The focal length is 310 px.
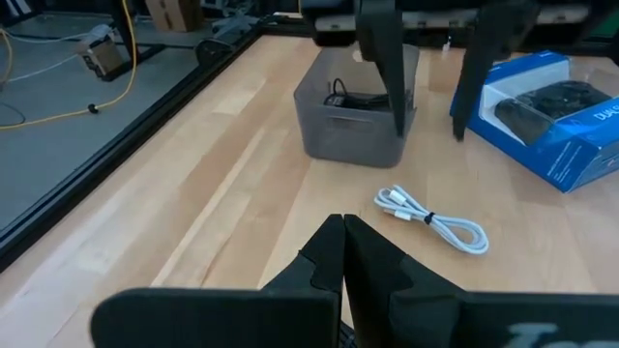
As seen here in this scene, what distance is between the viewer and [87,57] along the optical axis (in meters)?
2.371

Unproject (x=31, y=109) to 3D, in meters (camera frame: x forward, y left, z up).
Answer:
(2.145, 1.945, 0.464)

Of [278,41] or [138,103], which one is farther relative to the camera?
[138,103]

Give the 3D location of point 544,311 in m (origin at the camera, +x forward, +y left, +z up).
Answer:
(0.034, -0.026, -0.015)

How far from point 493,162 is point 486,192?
0.196 feet

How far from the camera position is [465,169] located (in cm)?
38.4

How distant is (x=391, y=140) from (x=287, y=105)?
0.690ft

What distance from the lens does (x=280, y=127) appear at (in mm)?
460

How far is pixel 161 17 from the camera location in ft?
10.244

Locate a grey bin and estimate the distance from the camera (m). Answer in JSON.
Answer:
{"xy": [354, 122], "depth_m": 0.349}

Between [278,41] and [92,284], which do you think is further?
[278,41]

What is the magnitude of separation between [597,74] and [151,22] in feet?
13.098

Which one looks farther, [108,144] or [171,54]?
[171,54]

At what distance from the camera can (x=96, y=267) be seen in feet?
0.966

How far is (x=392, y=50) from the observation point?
206 millimetres

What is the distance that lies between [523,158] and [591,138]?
72 millimetres

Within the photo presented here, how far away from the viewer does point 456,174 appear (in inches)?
14.84

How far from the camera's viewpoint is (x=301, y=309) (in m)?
0.035
